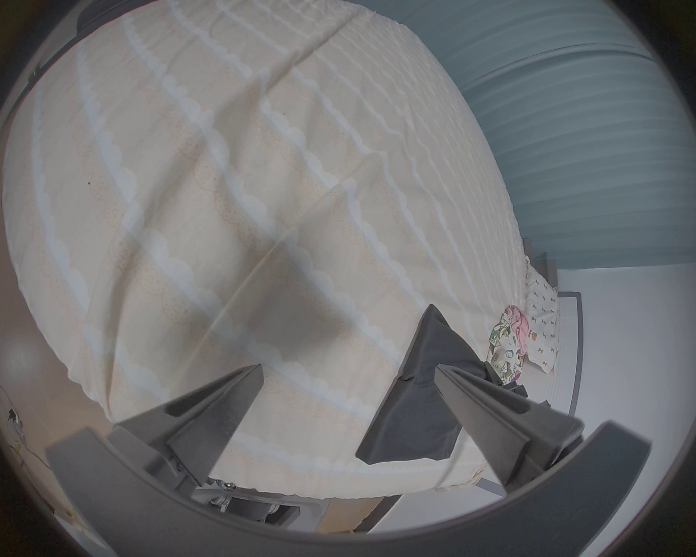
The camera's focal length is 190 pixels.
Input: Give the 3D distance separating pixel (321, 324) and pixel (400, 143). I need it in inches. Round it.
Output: Somewhere around 11 inches.
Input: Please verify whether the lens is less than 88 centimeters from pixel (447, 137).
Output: Yep
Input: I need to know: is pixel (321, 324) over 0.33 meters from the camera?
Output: Nope
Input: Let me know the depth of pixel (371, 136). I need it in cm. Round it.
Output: 21 centimeters from the camera.
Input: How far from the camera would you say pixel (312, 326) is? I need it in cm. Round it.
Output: Its depth is about 16 centimeters.
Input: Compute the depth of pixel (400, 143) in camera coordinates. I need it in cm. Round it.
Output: Depth: 24 centimeters.
